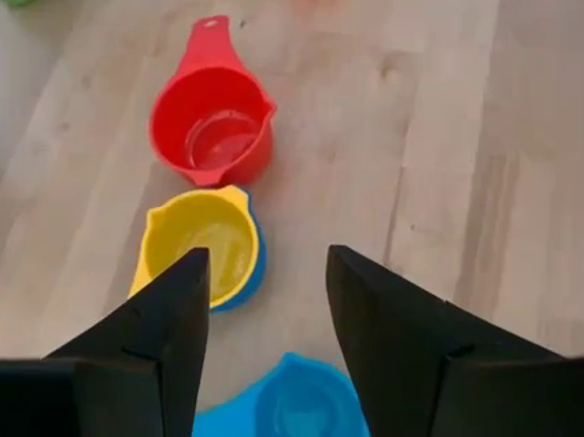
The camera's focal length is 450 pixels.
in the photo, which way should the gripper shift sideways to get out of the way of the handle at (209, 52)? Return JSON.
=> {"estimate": "right"}
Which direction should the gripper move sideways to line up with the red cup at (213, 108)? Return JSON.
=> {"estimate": "left"}
